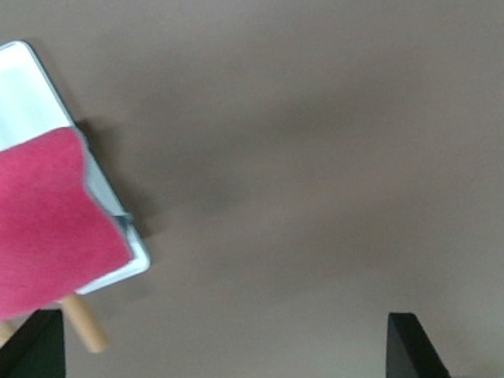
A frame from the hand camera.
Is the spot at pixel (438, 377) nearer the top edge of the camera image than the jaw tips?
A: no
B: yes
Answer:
A
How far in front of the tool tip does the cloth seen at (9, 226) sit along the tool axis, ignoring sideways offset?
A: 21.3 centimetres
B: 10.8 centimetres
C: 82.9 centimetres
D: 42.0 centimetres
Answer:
A
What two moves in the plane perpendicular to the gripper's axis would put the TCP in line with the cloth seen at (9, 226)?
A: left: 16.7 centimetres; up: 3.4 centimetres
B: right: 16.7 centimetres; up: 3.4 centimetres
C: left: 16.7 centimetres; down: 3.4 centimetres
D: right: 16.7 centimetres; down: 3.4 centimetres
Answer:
C
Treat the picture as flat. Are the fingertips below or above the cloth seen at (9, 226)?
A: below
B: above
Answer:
A
